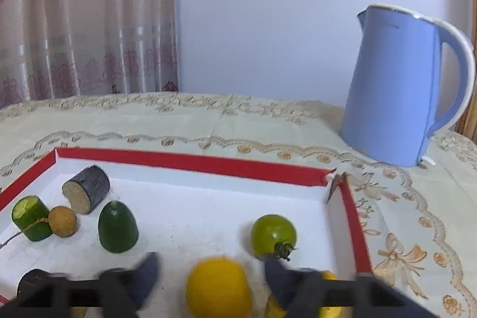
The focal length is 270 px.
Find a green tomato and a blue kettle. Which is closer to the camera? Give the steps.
Green tomato: at (273, 236), depth: about 18.0 cm
Blue kettle: at (390, 122), depth: about 31.1 cm
Compare the depths: 18.0 < 31.1
Closer: green tomato
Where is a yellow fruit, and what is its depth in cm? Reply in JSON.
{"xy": [218, 294], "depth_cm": 13.7}
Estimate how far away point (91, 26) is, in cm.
82.6
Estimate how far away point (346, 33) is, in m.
0.789
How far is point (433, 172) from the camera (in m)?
0.312
